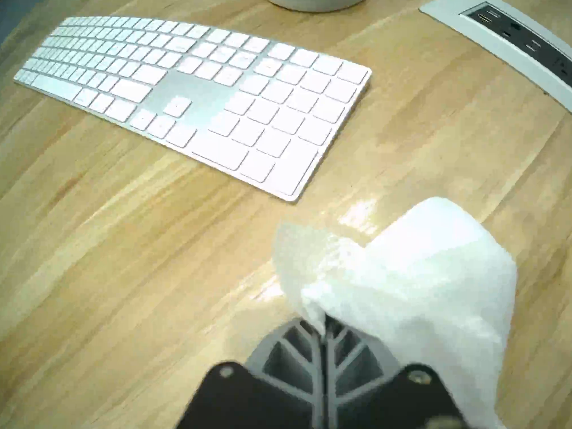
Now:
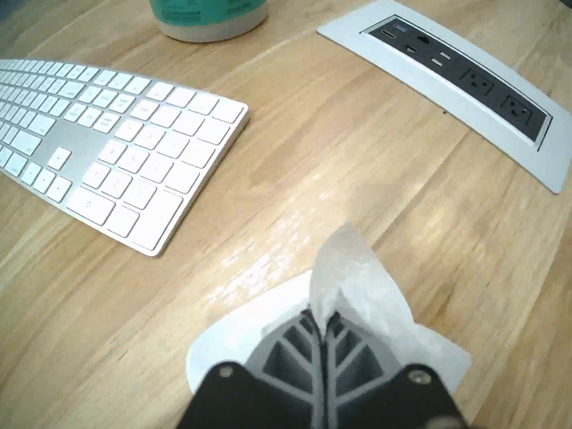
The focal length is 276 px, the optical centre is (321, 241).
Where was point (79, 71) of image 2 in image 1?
[186, 29]
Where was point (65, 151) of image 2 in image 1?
[185, 100]
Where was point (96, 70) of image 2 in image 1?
[206, 28]
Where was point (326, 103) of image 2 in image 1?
[440, 75]
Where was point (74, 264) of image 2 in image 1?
[203, 206]
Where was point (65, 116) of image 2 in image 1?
[179, 68]
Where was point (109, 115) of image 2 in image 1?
[231, 70]
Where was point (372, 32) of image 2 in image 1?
[469, 15]
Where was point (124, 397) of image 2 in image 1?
[258, 336]
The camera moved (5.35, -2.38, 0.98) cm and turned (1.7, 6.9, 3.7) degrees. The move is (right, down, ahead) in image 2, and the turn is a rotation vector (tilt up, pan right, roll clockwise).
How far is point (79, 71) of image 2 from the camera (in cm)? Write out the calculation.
Match in image 1: (186, 29)
Lens distortion: too large to triangulate
Depth ≈ 18.5 cm
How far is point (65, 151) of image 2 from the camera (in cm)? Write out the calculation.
Match in image 1: (185, 100)
Lens distortion: too large to triangulate
Depth ≈ 15.8 cm
